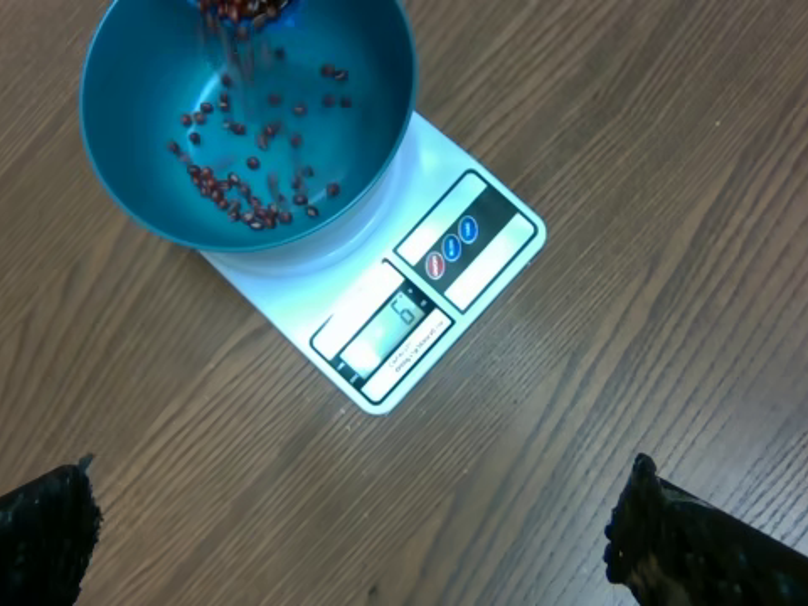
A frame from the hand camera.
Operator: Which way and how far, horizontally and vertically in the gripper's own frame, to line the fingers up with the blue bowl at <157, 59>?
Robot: The alignment correction needed for the blue bowl at <157, 59> in the gripper's frame is 4.6 inches left and 2.4 inches up.
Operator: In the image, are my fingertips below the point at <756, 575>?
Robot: No.
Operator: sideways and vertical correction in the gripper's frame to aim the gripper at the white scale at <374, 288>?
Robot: Move the gripper 0.2 inches right and 2.4 inches down.
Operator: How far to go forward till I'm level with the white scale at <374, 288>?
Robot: Estimated 8.7 inches.
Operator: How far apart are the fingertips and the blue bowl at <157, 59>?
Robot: The blue bowl at <157, 59> is 11.6 inches away.
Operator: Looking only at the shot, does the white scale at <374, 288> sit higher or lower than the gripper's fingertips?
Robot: In the shot, the white scale at <374, 288> appears higher than the gripper's fingertips.
